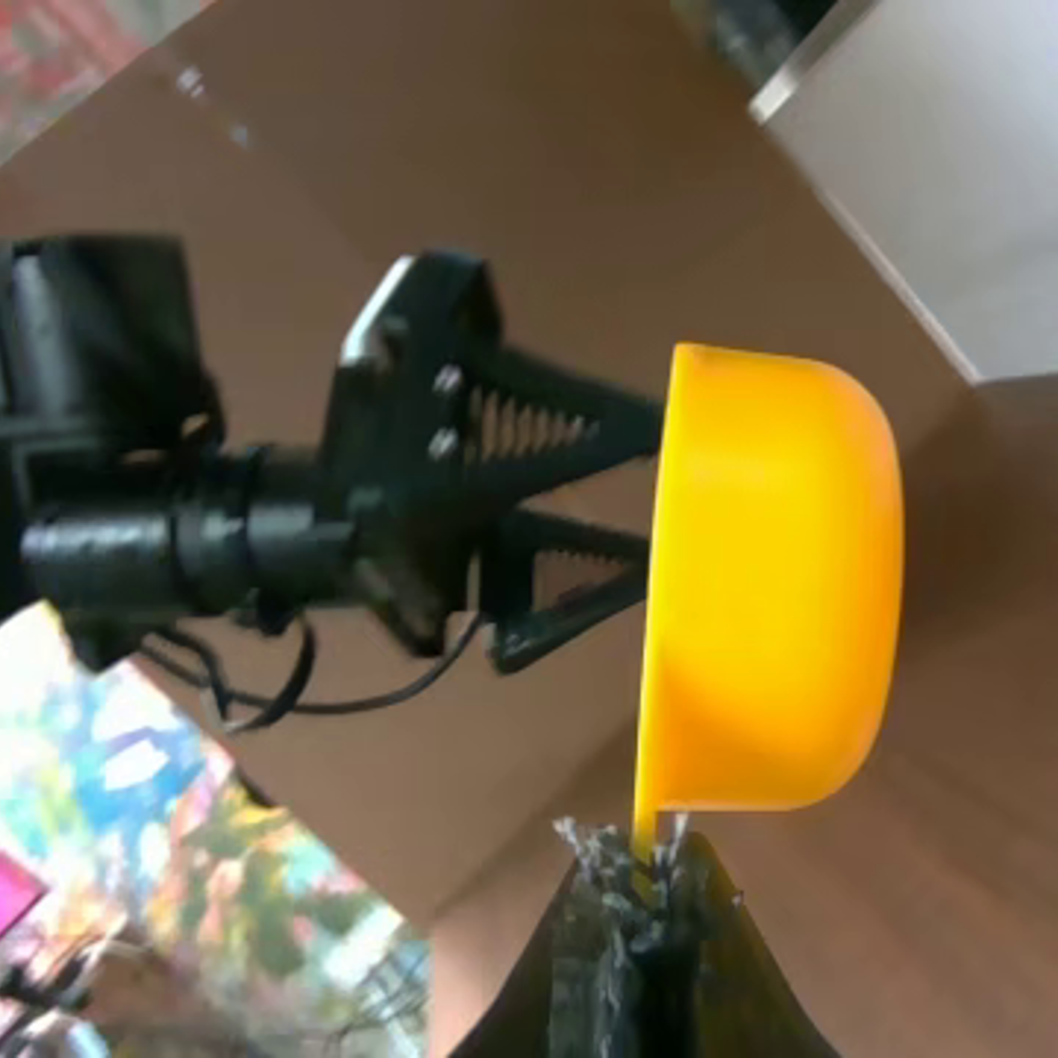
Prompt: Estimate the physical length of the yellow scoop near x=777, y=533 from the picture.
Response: Roughly 5.4 cm

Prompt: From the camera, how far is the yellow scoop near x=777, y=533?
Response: Roughly 10.5 cm

